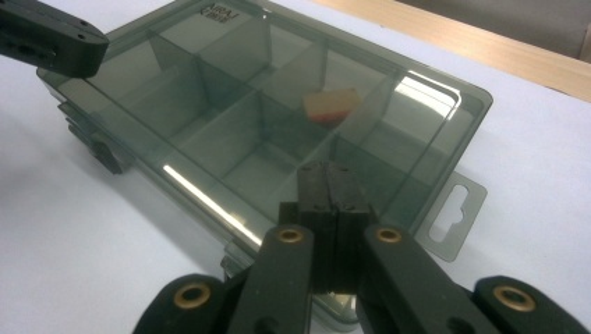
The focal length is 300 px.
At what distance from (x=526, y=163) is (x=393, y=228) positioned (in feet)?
0.548

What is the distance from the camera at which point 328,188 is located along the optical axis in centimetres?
8.8

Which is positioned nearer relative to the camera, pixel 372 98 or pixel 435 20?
pixel 372 98

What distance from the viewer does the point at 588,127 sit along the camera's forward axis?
0.668 ft

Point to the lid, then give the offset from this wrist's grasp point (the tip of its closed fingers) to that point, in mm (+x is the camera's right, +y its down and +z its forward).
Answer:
[332, 105], offset (14, -45, 73)

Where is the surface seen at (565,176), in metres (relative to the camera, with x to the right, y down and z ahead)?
(0.163, 0.005, 0.181)

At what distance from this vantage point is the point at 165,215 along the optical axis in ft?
0.534

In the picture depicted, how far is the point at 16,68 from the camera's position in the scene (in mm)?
231

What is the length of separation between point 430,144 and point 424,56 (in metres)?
0.144

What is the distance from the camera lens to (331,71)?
7.78 inches

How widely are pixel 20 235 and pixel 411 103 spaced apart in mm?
214

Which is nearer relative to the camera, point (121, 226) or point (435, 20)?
point (121, 226)

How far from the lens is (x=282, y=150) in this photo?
18.6 cm

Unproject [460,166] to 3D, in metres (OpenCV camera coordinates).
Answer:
(0.101, -0.001, 0.185)

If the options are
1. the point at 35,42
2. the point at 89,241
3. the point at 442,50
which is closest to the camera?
the point at 35,42

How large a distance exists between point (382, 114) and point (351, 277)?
0.346 feet

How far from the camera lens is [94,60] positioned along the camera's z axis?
0.145 meters

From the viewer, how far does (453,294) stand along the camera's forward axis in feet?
0.169
